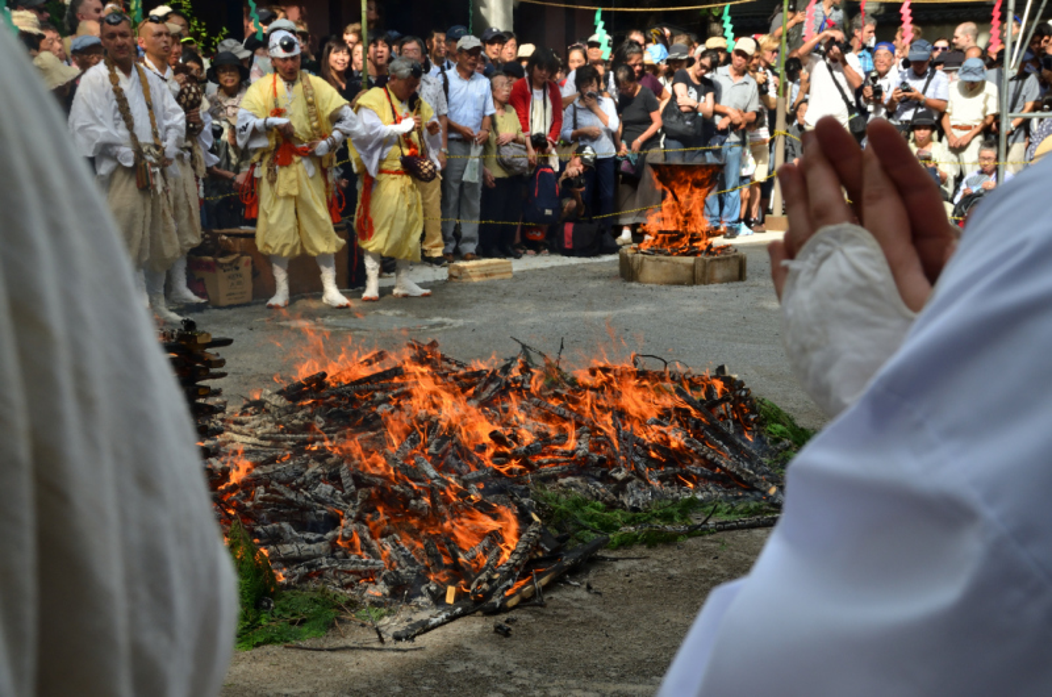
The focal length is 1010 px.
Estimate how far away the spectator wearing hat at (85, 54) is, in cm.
810.9
